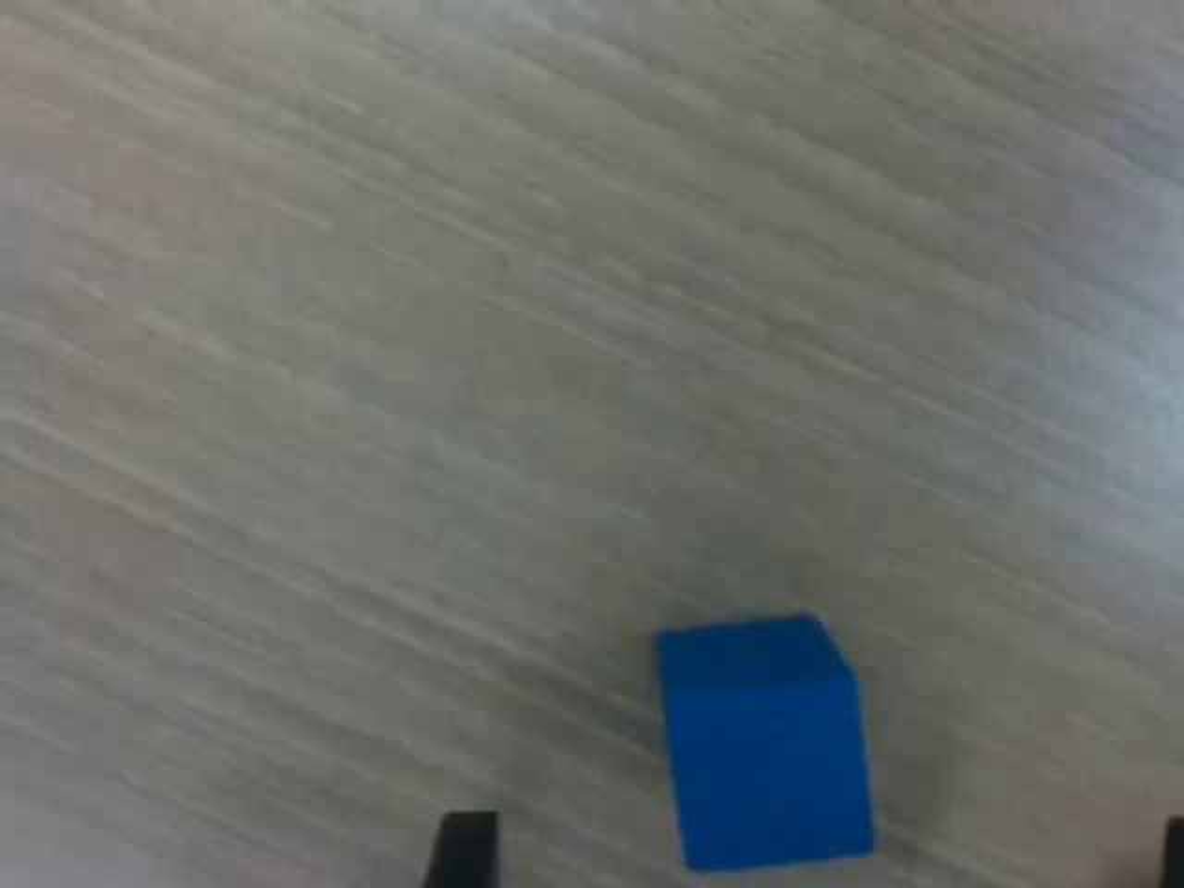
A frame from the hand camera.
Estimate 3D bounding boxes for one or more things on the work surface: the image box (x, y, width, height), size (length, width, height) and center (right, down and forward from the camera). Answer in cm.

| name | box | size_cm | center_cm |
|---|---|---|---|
| blue cube | [657, 616, 216, 255] | [2.5, 2.4, 2.8] | [2.3, 4.0, 15.9] |

